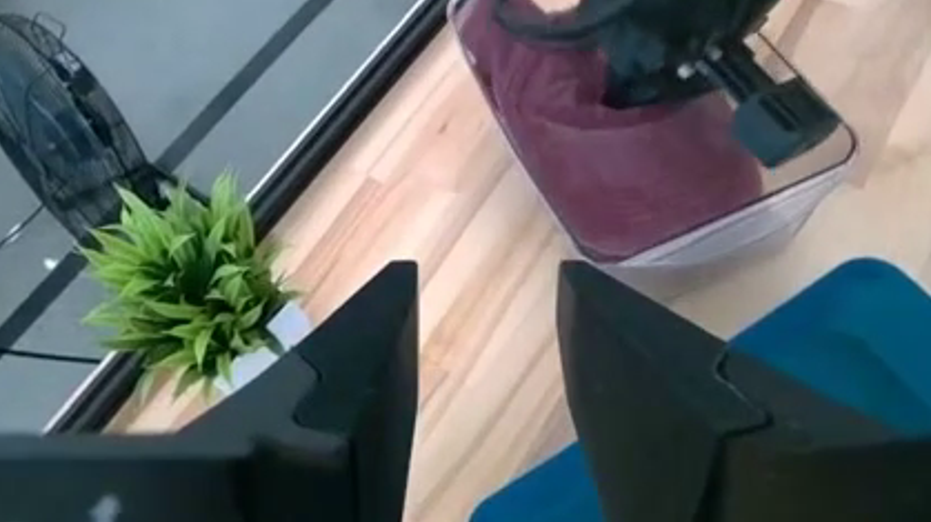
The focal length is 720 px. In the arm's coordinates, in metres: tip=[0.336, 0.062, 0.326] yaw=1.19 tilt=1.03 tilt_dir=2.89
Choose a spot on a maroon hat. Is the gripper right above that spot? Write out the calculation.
Maroon hat: at (632, 167)
Spot straight below the gripper: below the image
Gap right in the image ≈ 0.057 m
Gap up in the image ≈ 0.195 m
Image right, in the arm's axes = (cos(yaw), sin(yaw)) = (cos(1.19), sin(1.19)) = (0.372, 0.928)
Image up, in the arm's axes = (-sin(yaw), cos(yaw)) = (-0.928, 0.372)
Move = gap right × image right + gap up × image up = 0.057 × (0.372, 0.928) + 0.195 × (-0.928, 0.372) = (-0.160, 0.125) m
New position = tip + move = (0.336, 0.062) + (-0.160, 0.125) = (0.176, 0.187) m
Distance to move = √((-0.160)² + 0.125²) = 0.203 m
Lined up (within 0.02 m)? 0.203 ≥ 0.02, so no
